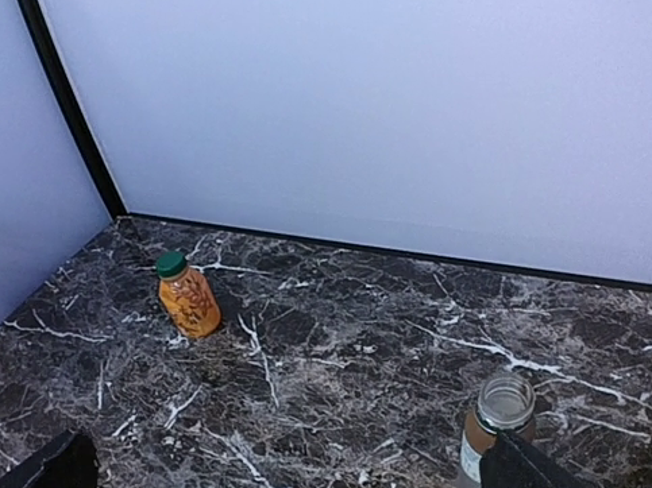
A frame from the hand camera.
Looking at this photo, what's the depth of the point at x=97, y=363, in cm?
59.2 cm
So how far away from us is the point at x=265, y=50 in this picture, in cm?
58.8 cm
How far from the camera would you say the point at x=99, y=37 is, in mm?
693 mm
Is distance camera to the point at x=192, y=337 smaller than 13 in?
No
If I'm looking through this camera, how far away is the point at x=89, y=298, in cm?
72.2 cm
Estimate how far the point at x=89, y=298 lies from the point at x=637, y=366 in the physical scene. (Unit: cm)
81.3 cm
